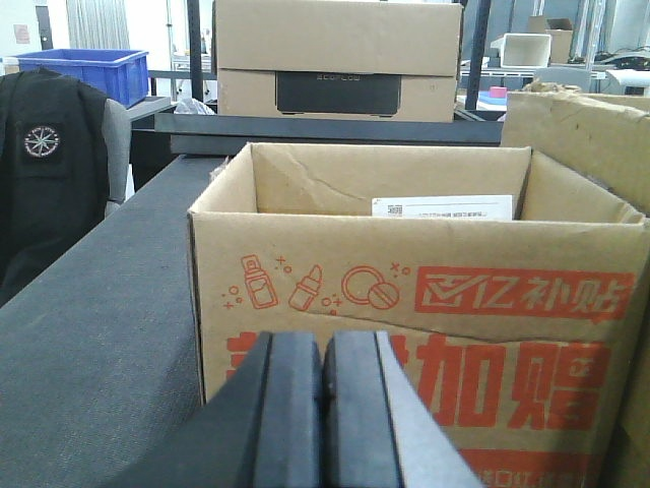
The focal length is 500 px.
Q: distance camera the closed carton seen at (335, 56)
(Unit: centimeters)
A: Close to 97.7 cm.
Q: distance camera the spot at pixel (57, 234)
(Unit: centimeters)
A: Close to 109.3 cm.
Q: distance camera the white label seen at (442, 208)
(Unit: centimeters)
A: Close to 35.3 cm.
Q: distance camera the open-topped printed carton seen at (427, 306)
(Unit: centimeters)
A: Close to 23.3 cm.
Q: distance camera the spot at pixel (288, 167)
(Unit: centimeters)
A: Close to 37.8 cm.
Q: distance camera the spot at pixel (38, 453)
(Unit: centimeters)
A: Close to 30.5 cm.
